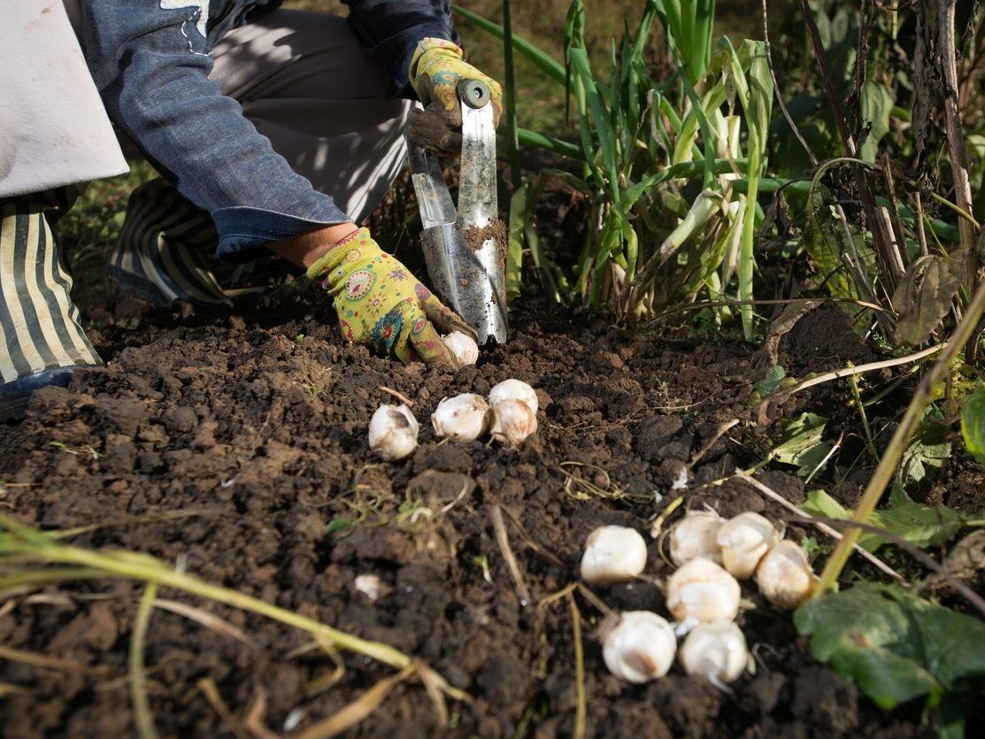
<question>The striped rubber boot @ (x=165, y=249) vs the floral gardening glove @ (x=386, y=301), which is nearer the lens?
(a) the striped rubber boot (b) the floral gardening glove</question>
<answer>(b) the floral gardening glove</answer>
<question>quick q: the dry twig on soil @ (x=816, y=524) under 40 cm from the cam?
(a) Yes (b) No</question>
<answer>(b) No</answer>
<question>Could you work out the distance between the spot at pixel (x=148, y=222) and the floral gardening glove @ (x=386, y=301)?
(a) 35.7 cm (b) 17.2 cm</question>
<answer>(a) 35.7 cm</answer>
